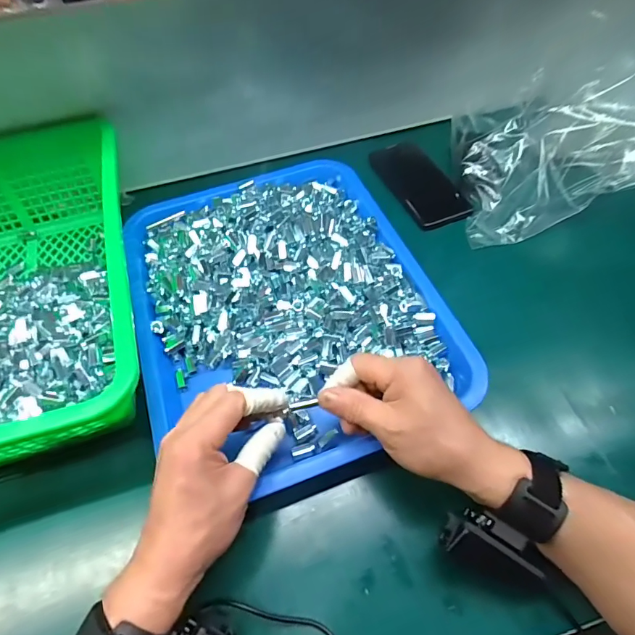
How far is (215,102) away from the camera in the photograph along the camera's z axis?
0.575 metres

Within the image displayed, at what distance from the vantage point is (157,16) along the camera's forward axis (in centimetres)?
51.1

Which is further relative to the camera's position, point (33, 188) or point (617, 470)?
point (33, 188)

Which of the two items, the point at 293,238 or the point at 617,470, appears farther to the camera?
the point at 293,238

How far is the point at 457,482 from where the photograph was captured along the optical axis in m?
0.298

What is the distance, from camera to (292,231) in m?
0.496

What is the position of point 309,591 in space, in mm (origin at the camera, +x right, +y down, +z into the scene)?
(-6, 211, 332)

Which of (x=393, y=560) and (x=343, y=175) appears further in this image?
(x=343, y=175)

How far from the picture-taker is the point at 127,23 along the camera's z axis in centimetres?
50.7

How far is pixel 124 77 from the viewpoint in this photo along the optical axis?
21.11 inches

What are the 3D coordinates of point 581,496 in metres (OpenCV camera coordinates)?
(0.179, 0.121, 0.291)

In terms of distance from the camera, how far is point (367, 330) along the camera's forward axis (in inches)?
17.52

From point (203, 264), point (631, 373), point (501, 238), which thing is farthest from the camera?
point (631, 373)

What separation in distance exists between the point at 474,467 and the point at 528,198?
385 millimetres

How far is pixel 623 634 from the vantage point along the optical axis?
0.961 feet

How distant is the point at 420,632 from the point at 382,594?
0.115 ft

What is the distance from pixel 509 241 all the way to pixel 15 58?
0.610 m

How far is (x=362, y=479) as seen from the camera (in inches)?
14.76

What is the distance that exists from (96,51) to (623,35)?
24.79 inches

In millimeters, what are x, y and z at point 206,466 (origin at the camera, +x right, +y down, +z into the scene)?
(-75, 101, 292)

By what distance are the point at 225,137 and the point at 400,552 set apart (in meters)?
0.541

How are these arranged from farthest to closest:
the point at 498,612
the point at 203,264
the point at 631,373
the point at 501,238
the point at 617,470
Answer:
1. the point at 631,373
2. the point at 501,238
3. the point at 203,264
4. the point at 617,470
5. the point at 498,612

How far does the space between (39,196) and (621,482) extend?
0.704m
